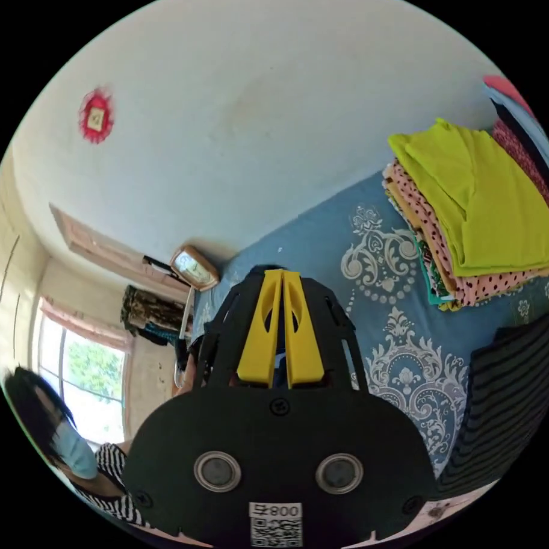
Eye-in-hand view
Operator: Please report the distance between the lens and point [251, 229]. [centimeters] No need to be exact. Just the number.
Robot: 90
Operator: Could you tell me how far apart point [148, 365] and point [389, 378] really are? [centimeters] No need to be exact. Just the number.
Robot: 368
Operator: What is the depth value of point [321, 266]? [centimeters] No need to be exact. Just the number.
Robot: 57
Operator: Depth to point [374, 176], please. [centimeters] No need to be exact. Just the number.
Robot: 52
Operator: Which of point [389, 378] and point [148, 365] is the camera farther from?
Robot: point [148, 365]
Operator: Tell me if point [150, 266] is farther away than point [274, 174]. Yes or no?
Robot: Yes
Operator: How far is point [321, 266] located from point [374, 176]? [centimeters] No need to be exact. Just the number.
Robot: 41
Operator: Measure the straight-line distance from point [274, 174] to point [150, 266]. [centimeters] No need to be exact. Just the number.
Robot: 173
